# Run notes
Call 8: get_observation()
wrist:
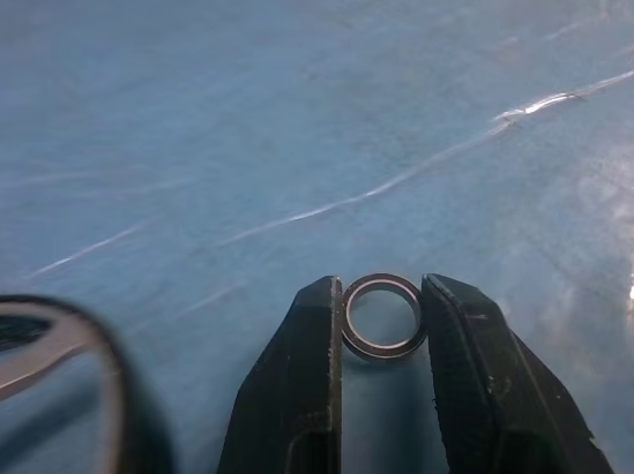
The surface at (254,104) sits seventeen centimetres from the camera.
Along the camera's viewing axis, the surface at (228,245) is thirteen centimetres out.
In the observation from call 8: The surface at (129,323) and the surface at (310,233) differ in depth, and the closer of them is the surface at (129,323).
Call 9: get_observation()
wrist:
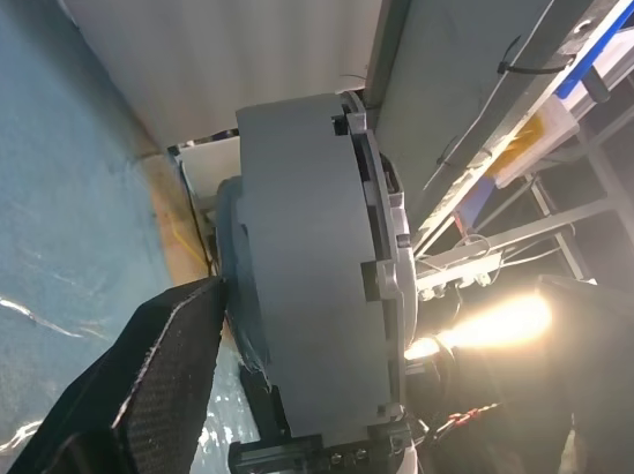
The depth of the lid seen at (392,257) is ten centimetres.
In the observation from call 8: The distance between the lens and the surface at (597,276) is twelve centimetres.
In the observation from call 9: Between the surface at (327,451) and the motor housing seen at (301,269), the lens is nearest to the motor housing seen at (301,269).
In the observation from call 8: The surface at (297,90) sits eighteen centimetres from the camera.
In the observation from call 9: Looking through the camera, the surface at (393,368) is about eleven centimetres away.
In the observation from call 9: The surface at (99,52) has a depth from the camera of seventy-two centimetres.
